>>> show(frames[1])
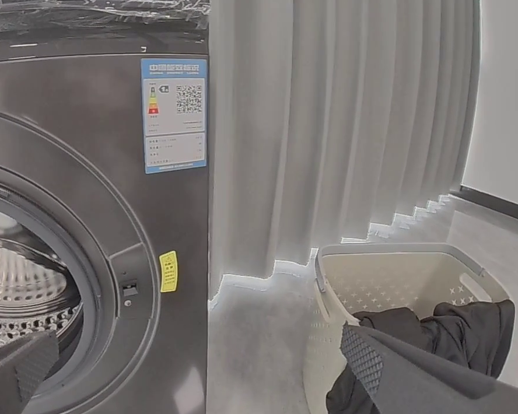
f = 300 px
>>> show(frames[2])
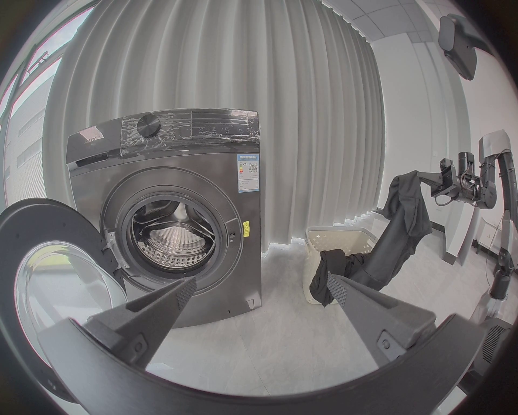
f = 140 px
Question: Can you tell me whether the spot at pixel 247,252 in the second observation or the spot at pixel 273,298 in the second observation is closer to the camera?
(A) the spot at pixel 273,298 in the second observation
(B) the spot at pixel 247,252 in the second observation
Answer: B

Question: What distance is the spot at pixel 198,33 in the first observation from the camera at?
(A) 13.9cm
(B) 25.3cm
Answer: B

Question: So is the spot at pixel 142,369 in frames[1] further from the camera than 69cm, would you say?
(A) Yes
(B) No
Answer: B

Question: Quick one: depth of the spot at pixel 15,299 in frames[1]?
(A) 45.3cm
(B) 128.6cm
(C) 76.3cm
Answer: A

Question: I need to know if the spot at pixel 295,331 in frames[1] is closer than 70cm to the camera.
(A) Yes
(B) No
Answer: B

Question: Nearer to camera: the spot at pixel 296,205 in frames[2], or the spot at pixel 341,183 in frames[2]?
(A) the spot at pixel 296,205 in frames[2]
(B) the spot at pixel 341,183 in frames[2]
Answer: A

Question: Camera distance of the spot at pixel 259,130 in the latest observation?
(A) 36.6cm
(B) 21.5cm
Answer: A

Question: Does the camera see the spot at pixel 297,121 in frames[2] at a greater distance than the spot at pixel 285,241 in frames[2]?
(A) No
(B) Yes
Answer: A

